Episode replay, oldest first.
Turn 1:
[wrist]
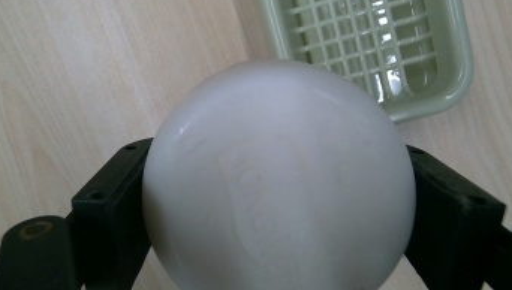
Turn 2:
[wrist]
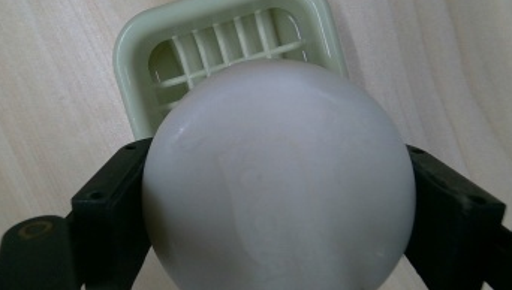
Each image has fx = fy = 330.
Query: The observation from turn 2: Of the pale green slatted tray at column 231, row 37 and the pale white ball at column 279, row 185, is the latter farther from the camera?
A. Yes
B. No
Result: B
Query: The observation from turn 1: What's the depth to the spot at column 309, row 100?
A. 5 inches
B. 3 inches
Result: B
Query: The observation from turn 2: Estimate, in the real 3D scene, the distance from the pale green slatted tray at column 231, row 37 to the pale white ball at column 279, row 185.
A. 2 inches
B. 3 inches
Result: B
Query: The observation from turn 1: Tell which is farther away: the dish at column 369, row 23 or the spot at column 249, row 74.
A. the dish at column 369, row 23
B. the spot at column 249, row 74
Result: A
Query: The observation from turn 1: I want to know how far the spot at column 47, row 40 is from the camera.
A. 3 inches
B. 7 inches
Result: B
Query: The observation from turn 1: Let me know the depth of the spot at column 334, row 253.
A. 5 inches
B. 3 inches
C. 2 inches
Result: B
